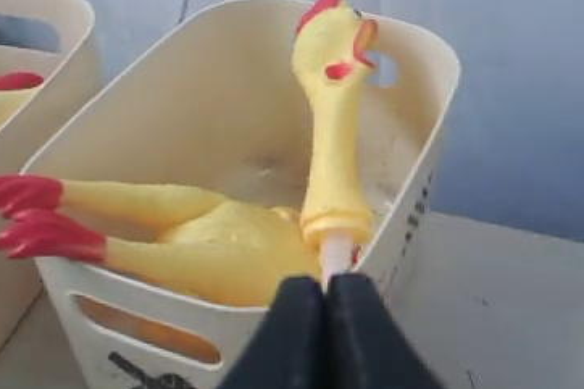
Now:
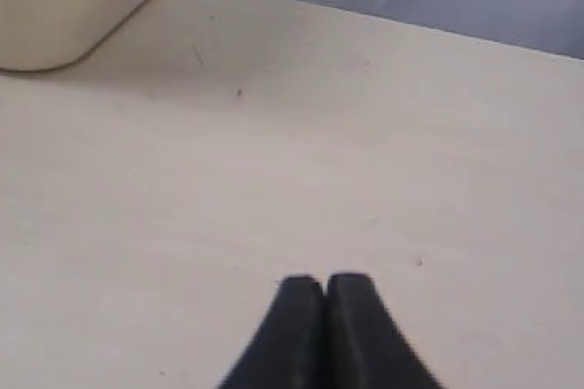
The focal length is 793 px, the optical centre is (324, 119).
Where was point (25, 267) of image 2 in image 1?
out of view
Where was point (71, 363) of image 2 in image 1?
out of view
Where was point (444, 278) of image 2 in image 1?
out of view
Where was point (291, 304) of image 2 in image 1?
on the gripper
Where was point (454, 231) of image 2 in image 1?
out of view
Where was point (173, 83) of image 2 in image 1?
out of view
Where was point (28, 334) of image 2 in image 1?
out of view
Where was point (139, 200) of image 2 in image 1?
out of view
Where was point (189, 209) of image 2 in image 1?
out of view
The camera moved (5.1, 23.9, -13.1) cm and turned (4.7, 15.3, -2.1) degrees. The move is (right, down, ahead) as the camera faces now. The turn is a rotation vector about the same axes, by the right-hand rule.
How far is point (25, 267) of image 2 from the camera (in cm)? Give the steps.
In image 1: out of view, so can't triangulate
Depth by eye ≈ 36.6 cm
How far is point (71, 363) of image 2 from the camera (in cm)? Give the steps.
In image 1: out of view, so can't triangulate
Depth by eye ≈ 32.5 cm
